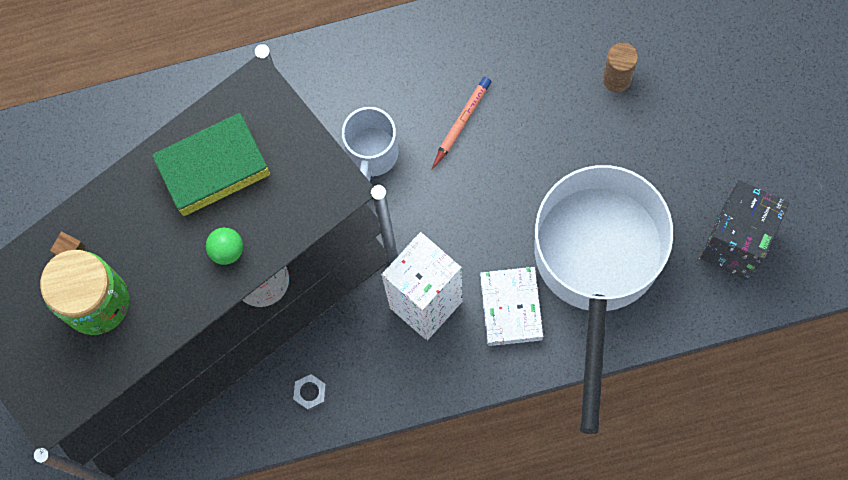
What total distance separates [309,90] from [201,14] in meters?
1.022

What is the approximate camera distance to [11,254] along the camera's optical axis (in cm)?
180.5

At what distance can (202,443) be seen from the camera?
209.3 centimetres

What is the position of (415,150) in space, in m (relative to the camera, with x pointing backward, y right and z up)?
(-2.172, -0.011, 0.117)

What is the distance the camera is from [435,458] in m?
2.950

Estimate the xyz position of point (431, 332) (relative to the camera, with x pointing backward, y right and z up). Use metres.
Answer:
(-2.093, 0.009, -0.117)

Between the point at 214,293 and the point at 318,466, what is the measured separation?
121.4 centimetres

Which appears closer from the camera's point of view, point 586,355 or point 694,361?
point 586,355

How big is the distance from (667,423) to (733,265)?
918 millimetres

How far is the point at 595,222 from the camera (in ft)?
7.019

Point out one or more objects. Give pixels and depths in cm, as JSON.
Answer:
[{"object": "nut", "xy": [304, 383], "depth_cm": 208.6}]

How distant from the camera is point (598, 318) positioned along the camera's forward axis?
6.608ft

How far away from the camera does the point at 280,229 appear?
1.803 m

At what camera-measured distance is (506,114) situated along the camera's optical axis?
2180 mm

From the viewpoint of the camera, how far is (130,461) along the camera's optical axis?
208.4cm

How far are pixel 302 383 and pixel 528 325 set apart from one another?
0.294 metres

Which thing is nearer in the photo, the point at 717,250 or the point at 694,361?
the point at 717,250

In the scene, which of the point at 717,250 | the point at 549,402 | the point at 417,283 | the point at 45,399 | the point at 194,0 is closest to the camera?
the point at 45,399
